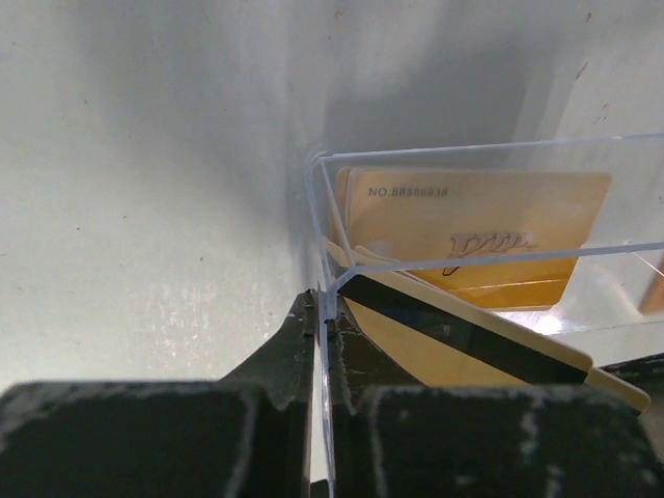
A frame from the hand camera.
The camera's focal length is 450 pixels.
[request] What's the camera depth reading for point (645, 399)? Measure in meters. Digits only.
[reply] 0.107
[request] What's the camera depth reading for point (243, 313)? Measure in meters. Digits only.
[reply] 0.163
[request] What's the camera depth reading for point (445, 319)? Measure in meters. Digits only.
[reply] 0.132
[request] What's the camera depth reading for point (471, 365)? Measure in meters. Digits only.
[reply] 0.136
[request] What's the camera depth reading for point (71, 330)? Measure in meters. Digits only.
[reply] 0.143
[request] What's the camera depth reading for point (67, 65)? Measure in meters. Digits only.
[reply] 0.105
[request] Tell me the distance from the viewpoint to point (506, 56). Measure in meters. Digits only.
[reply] 0.144
